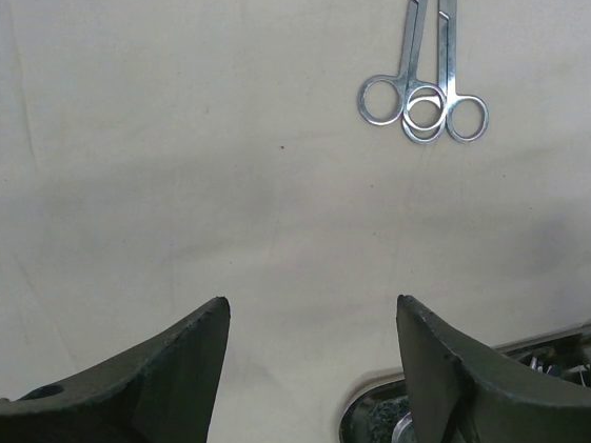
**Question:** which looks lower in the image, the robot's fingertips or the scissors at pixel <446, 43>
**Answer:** The robot's fingertips.

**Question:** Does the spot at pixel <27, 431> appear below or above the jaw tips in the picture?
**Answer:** Below.

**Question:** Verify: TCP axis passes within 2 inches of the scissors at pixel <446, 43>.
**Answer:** No.

